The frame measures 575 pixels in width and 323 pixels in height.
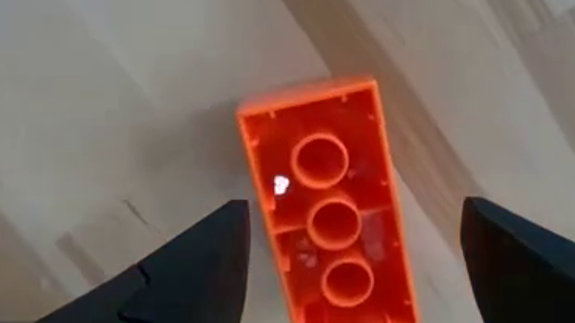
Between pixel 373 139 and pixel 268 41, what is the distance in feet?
0.130

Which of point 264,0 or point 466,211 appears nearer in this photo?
point 466,211

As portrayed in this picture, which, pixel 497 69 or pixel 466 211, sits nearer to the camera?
pixel 466 211

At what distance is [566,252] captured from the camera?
7.6cm

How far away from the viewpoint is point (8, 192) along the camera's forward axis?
0.474 feet

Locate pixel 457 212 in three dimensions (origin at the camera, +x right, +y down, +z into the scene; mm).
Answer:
(50, 15, 148)

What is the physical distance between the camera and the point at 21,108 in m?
0.137

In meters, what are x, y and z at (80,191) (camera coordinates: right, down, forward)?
(-0.058, 0.008, 0.145)

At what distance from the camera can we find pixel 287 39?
5.22 inches

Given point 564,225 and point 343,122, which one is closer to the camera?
point 343,122

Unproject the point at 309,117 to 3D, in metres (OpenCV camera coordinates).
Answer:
(0.005, -0.010, 0.115)

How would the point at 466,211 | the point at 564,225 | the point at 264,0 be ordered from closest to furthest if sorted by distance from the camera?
the point at 466,211 < the point at 264,0 < the point at 564,225

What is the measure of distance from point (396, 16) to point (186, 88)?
59mm

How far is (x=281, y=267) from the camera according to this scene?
4.79 inches

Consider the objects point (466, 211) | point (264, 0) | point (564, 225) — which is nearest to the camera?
point (466, 211)

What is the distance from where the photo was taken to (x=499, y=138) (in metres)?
0.141

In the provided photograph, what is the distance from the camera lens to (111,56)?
5.26 inches

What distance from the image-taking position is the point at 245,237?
99mm

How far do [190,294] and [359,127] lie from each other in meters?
0.060

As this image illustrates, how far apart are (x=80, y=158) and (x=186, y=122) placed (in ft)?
0.102

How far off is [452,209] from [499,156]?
0.020 meters

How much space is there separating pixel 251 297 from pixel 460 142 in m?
0.077

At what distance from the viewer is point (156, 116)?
0.138 meters
